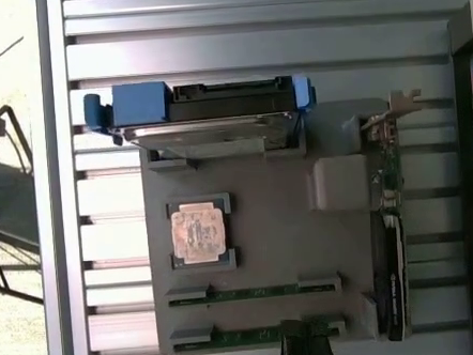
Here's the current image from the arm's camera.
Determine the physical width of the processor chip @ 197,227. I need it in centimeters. roughly 4.3 centimeters
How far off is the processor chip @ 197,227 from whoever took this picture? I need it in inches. It's 13.7 inches away.
